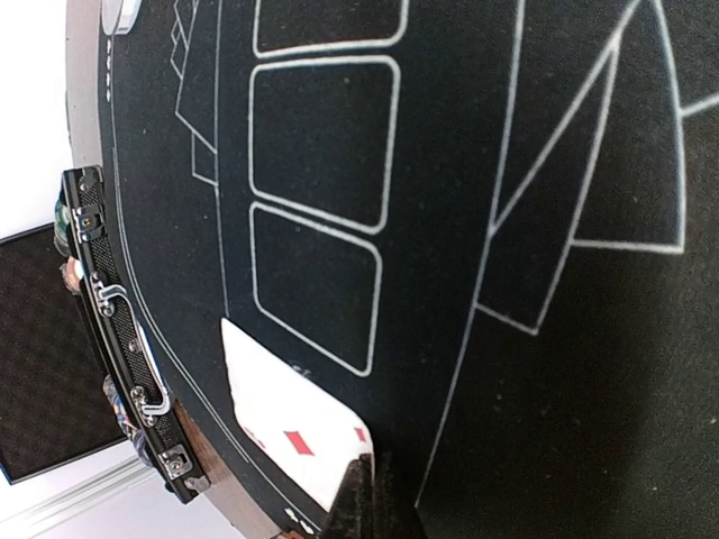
> Estimate depth: the point at (387,345). (in inches) Reply in plain English.
The point at (387,345) appears at a camera distance of 3.1 inches.
> The point at (626,398) — depth? (in inches) Reply in plain English.
From the lens, the point at (626,398) is about 1.9 inches away.
> What is the true 3D distance from the point at (387,345) to the point at (452,376)? (in inches) Reply in plain English.
The point at (387,345) and the point at (452,376) are 0.6 inches apart.
> Depth to the point at (620,418), please. (in inches) Reply in plain English.
The point at (620,418) appears at a camera distance of 1.9 inches.
> Find the distance between the point at (367,321) and the camera. (in inches) Reply in plain English.
The range from the camera to the point at (367,321) is 3.2 inches.
